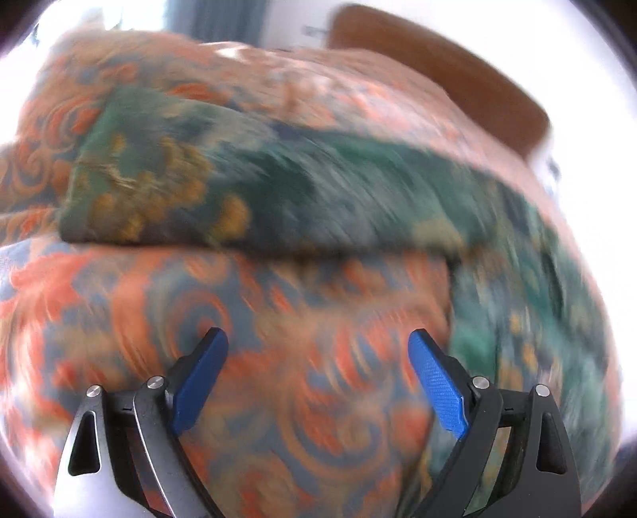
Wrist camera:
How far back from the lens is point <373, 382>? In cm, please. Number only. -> 11.4
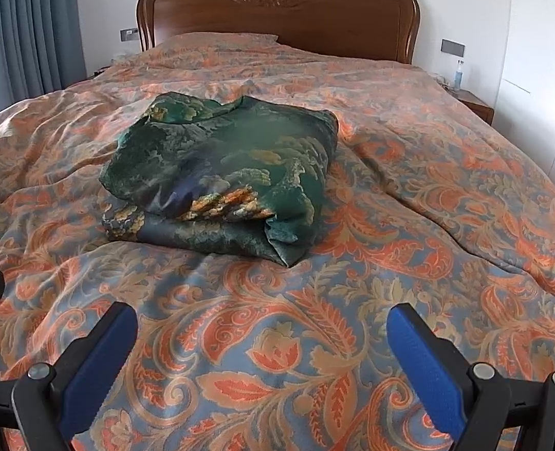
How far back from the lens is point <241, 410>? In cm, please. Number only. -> 20.2
